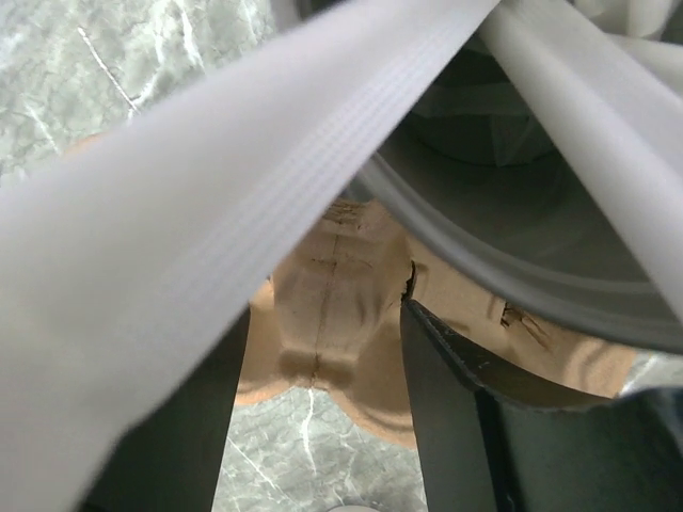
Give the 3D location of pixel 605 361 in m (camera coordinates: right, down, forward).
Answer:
(0.093, 0.036, 0.145)

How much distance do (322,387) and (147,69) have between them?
16.8 centimetres

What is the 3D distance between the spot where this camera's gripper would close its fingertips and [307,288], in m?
0.010

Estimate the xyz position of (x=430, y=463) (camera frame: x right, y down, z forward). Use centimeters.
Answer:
(2.2, 5.0, 10.2)

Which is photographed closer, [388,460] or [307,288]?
[307,288]

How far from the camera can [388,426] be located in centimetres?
16.4

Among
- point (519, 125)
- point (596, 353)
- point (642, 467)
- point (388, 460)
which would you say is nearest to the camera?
point (642, 467)

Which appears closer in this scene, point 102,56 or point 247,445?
point 102,56

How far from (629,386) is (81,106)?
320 millimetres

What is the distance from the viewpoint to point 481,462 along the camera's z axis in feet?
0.215

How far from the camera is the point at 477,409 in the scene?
6.8 centimetres

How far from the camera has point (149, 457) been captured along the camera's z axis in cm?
7.5

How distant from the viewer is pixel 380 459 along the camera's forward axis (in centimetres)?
26.4

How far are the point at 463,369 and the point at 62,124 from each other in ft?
0.760

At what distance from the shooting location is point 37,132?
0.715 ft

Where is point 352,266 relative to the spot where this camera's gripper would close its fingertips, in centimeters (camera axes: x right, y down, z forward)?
(1.0, -1.5, 0.2)

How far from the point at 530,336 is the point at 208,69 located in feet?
0.609

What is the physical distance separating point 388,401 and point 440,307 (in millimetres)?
47

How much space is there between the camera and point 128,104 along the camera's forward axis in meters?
0.205

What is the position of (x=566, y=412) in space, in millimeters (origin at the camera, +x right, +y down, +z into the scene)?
(23, 16, 42)

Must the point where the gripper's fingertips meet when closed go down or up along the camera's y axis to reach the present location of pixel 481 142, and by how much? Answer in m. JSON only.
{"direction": "up", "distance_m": 0.067}

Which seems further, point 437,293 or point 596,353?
point 437,293

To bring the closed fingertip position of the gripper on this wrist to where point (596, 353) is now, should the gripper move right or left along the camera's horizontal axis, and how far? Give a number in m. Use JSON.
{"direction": "right", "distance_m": 0.096}

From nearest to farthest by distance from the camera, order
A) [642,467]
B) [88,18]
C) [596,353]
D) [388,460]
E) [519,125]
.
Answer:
[642,467]
[596,353]
[519,125]
[88,18]
[388,460]

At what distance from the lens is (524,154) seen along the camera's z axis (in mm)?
172

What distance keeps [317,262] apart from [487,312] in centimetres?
8.1

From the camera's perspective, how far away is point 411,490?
270 mm
